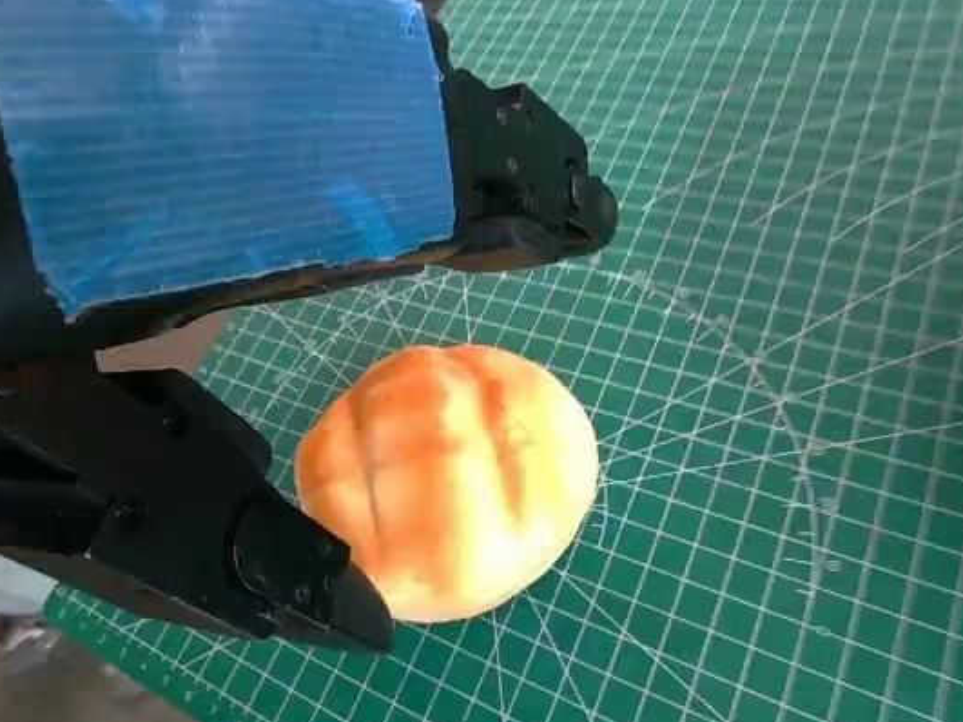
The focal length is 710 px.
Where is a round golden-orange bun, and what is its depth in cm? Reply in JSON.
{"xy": [452, 478], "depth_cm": 16.3}
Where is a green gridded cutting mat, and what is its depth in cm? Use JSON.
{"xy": [818, 209], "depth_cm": 22.3}
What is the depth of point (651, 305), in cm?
22.3
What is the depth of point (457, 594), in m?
0.161
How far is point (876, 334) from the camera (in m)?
0.198
